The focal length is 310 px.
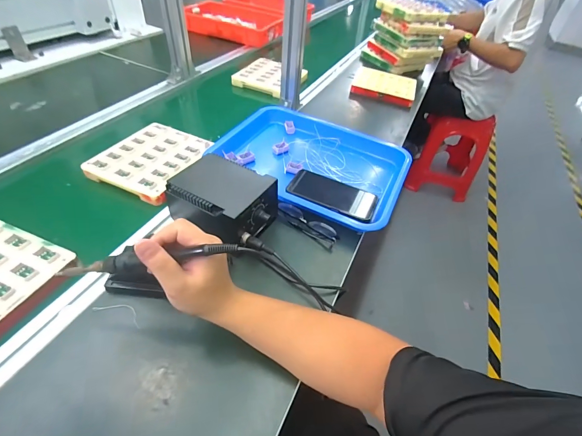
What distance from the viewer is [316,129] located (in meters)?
0.760

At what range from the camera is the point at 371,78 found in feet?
3.209

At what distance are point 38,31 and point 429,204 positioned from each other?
1.737 meters

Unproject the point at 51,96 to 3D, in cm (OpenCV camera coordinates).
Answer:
(-71.4, -36.4, 97.9)

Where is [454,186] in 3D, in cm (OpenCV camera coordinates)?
(95.7, -18.5, 174.0)

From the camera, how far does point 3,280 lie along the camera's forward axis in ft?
1.428

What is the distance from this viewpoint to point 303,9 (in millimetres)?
667

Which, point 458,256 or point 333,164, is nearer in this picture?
point 333,164

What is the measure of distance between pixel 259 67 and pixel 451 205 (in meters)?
1.287

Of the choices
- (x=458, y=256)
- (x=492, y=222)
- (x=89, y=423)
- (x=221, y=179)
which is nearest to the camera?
(x=89, y=423)

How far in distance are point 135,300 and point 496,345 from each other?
1.370 m

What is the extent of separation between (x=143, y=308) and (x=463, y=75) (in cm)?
155.6

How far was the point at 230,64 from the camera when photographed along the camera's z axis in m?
1.021

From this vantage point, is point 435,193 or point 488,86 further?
point 435,193

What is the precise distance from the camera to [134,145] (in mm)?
663

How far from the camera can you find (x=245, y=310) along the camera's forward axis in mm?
356

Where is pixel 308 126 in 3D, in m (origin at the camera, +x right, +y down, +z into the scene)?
(0.046, -0.225, 0.764)

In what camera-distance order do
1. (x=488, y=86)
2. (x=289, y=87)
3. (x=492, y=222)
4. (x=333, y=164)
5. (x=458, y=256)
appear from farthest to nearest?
(x=492, y=222) > (x=458, y=256) > (x=488, y=86) > (x=289, y=87) > (x=333, y=164)

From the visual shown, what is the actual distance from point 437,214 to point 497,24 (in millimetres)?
879

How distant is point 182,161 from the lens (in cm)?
64.3

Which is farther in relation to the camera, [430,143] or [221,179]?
[430,143]

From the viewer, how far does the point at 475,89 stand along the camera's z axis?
1.329 m

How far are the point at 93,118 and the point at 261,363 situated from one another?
0.707m
